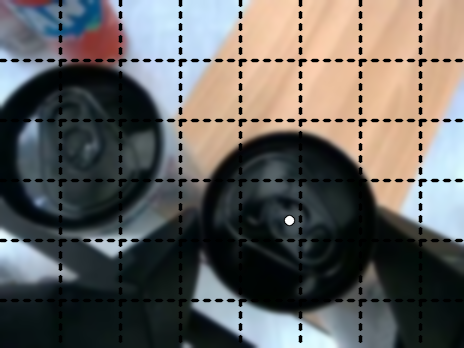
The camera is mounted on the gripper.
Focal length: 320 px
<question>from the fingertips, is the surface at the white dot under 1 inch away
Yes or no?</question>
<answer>yes</answer>
